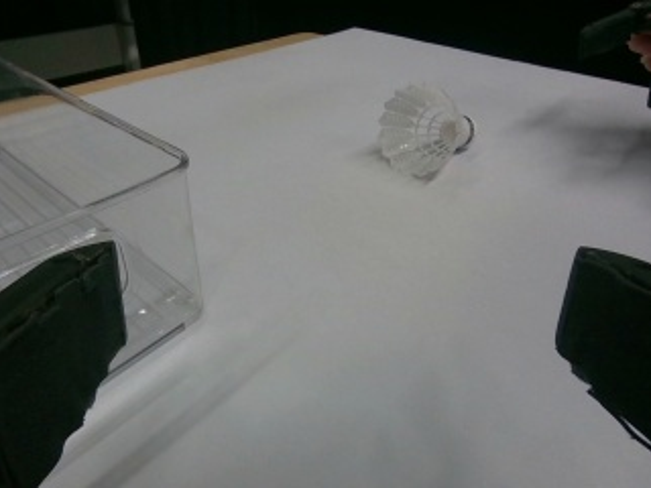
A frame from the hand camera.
Estimate the white shuttlecock's real width, not how big it looks in the image. No need to be exact.
approximately 57 mm
What distance separates the white shuttlecock from the camera? No need to be exact.
approximately 317 mm
